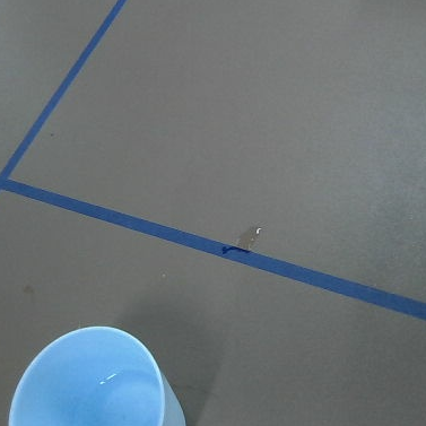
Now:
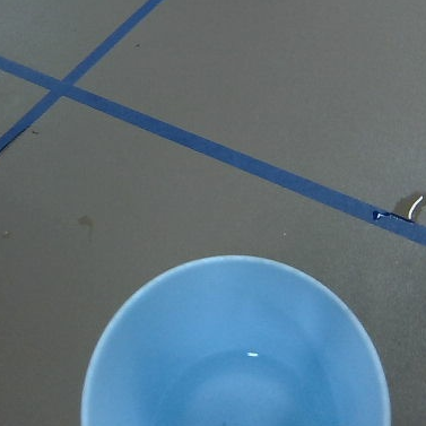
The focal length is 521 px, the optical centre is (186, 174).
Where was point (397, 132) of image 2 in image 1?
[240, 180]
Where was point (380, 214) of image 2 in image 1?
[227, 249]
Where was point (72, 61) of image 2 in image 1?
[5, 157]
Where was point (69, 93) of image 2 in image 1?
[5, 186]
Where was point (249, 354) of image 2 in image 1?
[130, 372]
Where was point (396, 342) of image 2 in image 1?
[235, 342]
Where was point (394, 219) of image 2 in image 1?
[237, 251]
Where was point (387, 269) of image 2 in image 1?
[230, 290]
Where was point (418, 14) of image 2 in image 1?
[259, 70]
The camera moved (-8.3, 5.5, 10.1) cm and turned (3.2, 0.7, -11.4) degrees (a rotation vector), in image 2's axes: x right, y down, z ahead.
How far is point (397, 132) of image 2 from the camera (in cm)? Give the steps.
Same point in image 1: (240, 180)
Lens distortion: small
With the camera's turn undone = (240, 180) rotated by (-3.2, -0.7, 11.4) degrees = (229, 219)
Shift in x = 229 − 397 = -168 px
Pixels from centre = 229 − 186 = 43 px
Depth = (focal length × move right − pixels from centre × move ahead) ÷ shift = (521 × (-8.3) − 43 × 10.1) ÷ (-168) = (-4324.3 − 434.3) ÷ (-168) = -4758.6 ÷ (-168) = 28.3 cm
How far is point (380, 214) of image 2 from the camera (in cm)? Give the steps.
Same point in image 1: (227, 249)
Lens distortion: small
With the camera's turn undone = (227, 249) rotated by (-3.2, -0.7, 11.4) degrees = (202, 285)
Shift in x = 202 − 380 = -178 px
Pixels from centre = 202 − 186 = 16 px
Depth = (focal length × move right − pixels from centre × move ahead) ÷ shift = (521 × (-8.3) − 16 × 10.1) ÷ (-178) = (-4324.3 − 161.6) ÷ (-178) = -4485.9 ÷ (-178) = 25.2 cm
